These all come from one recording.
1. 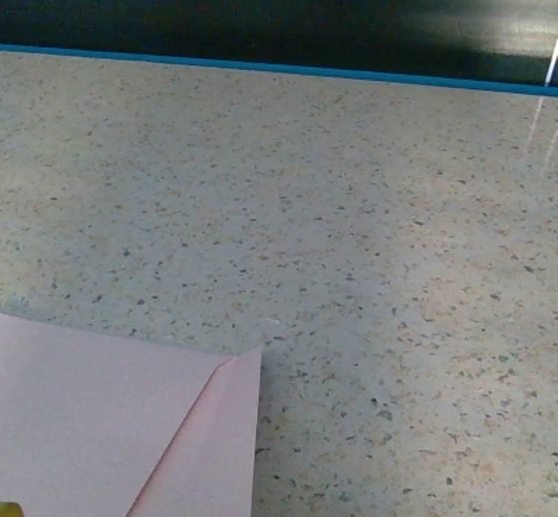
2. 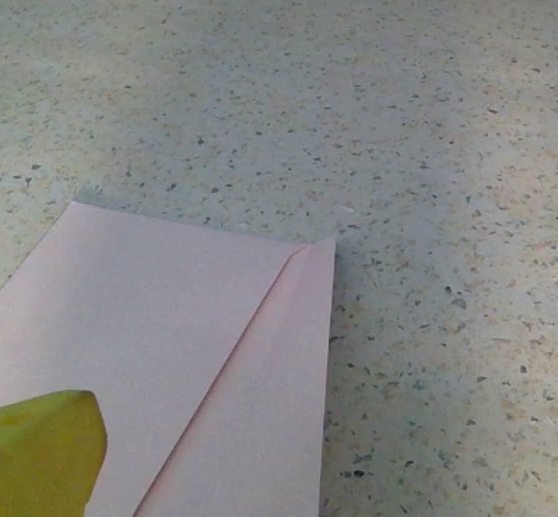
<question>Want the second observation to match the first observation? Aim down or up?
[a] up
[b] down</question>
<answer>a</answer>
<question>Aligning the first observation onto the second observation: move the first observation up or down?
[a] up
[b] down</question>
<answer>a</answer>
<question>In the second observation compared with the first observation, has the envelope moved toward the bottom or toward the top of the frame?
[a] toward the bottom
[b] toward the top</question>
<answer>b</answer>
